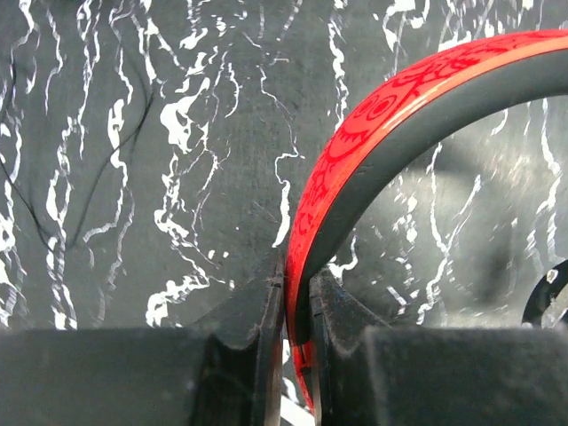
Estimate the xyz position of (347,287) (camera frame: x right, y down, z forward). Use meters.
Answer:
(0.047, 0.055, 0.279)

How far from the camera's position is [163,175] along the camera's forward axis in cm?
30.6

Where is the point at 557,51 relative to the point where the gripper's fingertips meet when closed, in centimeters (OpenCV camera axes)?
(6.1, -5.8, -6.0)

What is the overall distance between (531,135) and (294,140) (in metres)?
0.162

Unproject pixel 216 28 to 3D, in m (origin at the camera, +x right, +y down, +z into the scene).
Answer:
(-0.050, -0.139, 0.291)

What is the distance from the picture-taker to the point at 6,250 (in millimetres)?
342

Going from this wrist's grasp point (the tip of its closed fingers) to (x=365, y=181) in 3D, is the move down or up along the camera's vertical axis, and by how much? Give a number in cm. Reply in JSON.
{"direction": "up", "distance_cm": 2.8}

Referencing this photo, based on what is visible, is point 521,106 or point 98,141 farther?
point 98,141

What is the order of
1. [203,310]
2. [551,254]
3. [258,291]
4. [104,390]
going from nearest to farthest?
[104,390] < [258,291] < [551,254] < [203,310]

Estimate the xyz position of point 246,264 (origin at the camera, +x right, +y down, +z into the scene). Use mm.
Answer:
(-28, 40, 295)

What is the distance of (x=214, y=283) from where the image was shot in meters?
0.302

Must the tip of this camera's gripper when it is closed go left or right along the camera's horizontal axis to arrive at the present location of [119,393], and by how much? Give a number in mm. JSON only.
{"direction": "left", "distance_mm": 18}

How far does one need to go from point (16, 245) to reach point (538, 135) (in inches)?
16.50

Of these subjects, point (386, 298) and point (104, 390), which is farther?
point (386, 298)

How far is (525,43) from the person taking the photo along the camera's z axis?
9.0 cm

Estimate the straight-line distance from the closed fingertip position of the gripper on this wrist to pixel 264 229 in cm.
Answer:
14.3

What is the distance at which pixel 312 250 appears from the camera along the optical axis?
0.364 ft

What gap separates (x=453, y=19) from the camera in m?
0.255

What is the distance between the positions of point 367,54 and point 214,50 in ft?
0.377

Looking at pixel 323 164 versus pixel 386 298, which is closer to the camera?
pixel 323 164

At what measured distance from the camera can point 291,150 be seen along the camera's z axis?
0.284 metres

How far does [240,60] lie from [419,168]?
0.153 m

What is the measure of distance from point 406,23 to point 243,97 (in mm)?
127

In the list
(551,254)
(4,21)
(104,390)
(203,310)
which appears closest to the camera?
(104,390)

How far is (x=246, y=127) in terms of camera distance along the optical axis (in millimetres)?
290

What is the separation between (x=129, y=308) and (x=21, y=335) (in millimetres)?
310

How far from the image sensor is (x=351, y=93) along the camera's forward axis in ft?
0.894
